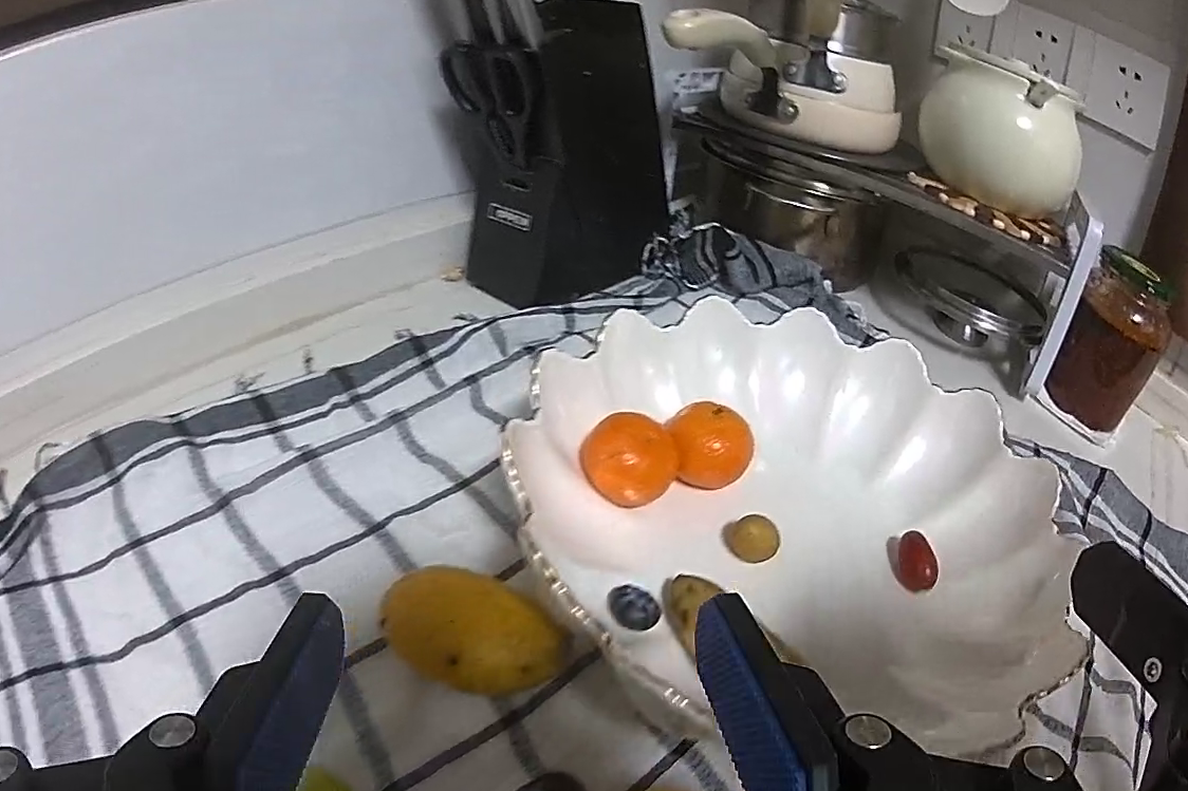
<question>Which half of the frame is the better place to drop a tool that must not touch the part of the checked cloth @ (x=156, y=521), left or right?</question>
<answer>right</answer>
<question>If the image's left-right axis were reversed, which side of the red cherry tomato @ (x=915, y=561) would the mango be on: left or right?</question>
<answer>right</answer>
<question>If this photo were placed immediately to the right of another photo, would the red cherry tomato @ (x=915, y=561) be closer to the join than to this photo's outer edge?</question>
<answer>no</answer>
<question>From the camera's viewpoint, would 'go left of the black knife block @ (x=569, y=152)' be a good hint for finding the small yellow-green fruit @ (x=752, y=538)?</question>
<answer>no</answer>
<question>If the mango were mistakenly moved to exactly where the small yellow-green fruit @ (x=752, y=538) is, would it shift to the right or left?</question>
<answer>right</answer>
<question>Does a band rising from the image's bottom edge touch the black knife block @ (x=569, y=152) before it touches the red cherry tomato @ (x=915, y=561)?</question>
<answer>no</answer>
